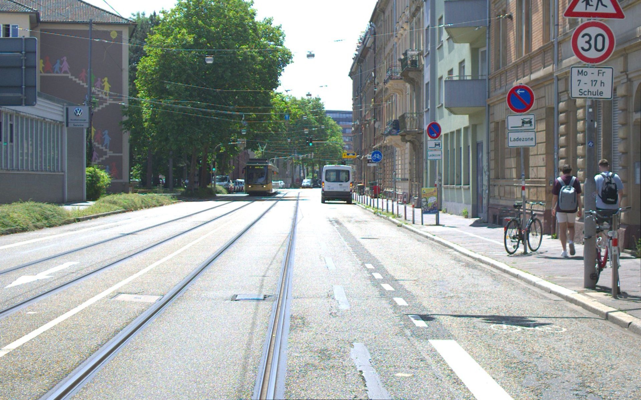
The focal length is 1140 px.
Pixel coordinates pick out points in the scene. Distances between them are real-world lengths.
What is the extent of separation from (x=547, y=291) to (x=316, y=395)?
29.7 feet

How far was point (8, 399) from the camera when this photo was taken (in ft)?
26.2

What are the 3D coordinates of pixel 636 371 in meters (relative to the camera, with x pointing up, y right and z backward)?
(-1.47, 2.69, -9.65)

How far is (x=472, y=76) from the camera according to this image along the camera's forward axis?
46831 millimetres

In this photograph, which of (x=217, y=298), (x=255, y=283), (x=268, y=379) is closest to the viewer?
(x=268, y=379)

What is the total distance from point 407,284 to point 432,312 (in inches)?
141

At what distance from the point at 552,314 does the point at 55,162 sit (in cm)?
5049

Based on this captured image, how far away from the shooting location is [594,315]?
541 inches

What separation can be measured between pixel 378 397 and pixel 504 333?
393 cm

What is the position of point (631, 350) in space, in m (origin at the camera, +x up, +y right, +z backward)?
(-1.47, 2.99, -10.92)

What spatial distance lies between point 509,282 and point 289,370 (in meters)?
9.05

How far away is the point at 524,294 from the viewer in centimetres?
1609

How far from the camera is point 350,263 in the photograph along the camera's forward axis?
21.0 metres

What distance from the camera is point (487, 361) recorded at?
10081 mm

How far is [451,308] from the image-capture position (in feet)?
46.1

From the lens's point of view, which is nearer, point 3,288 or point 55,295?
point 55,295

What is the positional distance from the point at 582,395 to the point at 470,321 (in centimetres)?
450

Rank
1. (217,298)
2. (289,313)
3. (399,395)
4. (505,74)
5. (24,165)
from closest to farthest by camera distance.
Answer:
(399,395)
(289,313)
(217,298)
(505,74)
(24,165)

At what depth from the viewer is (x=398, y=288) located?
1664 centimetres

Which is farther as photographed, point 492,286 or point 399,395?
point 492,286

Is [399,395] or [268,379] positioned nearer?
[399,395]

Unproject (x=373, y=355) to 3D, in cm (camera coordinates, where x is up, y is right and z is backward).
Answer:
(-140, 48, -1013)

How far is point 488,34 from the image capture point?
41.3 metres
